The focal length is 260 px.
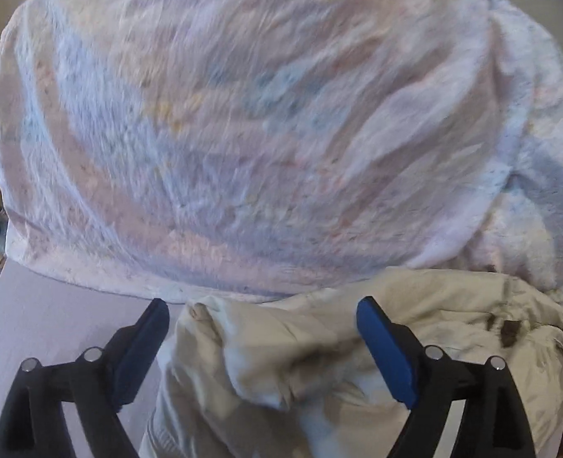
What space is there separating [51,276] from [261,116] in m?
0.290

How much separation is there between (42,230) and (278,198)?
275 mm

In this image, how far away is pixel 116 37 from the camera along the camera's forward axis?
0.101m

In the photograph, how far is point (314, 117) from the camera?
14.1cm

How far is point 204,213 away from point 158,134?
0.218ft

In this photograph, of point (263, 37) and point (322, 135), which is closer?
point (263, 37)

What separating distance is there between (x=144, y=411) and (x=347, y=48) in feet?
1.042

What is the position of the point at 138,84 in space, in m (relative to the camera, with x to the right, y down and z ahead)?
(-0.083, -0.087, 0.118)

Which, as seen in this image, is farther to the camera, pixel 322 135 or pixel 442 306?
pixel 442 306

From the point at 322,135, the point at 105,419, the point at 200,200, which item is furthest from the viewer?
the point at 200,200

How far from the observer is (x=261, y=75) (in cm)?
12.6

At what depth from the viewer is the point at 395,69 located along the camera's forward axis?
12.7cm

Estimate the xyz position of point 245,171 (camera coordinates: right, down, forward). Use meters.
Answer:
(-0.022, -0.035, 0.154)

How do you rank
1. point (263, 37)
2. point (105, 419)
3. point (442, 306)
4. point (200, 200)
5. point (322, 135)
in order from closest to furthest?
point (105, 419) < point (263, 37) < point (322, 135) < point (200, 200) < point (442, 306)

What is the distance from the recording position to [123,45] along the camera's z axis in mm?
104

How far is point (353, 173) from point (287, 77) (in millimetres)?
73

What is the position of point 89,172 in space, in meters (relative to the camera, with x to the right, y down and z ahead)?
(-0.151, -0.046, 0.159)

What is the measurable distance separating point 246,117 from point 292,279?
142 mm

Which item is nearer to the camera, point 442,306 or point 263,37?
point 263,37

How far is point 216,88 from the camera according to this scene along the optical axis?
0.418ft

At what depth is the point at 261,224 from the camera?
7.13 inches

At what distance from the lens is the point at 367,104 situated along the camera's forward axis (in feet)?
0.458

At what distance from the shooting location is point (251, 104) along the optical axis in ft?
0.439
